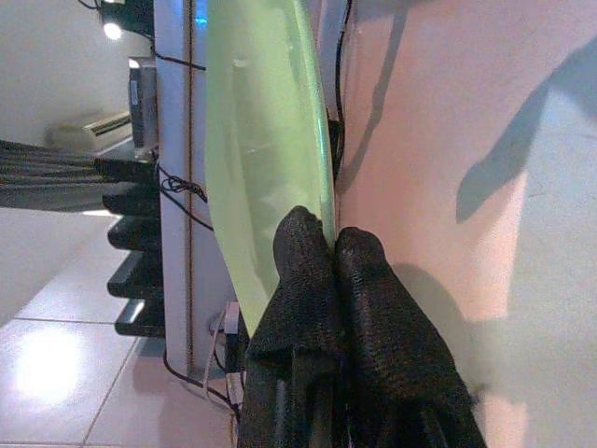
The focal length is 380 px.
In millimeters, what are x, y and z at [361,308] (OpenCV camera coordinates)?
(11, 14, 68)

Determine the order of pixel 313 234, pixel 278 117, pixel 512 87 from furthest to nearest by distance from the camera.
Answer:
1. pixel 278 117
2. pixel 512 87
3. pixel 313 234

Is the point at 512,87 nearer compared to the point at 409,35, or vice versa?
the point at 512,87

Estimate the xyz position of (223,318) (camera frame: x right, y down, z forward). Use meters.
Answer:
(-0.139, 0.160, 0.684)

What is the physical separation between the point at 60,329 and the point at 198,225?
1.663ft

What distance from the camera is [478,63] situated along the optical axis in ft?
0.53

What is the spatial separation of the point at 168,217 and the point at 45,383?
44.3cm

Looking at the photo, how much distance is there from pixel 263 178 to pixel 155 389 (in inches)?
26.26

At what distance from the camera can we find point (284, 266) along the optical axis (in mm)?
79

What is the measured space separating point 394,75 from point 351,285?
253 millimetres

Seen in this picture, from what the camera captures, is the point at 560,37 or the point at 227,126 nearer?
the point at 560,37

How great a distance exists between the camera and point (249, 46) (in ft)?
0.58

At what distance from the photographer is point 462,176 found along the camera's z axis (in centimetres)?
16.9

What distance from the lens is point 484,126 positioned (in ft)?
0.50

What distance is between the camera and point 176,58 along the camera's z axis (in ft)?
1.57

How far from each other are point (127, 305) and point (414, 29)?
28.97 inches

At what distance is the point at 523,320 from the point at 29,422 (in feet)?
2.63

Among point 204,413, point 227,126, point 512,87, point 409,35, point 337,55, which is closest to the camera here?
point 512,87

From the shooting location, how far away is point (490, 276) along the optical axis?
5.50 inches

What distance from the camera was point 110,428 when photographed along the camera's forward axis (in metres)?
0.64

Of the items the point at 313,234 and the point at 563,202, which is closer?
the point at 313,234

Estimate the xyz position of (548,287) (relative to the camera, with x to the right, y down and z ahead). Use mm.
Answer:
(73, 17, 110)

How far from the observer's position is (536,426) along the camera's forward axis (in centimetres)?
11.3
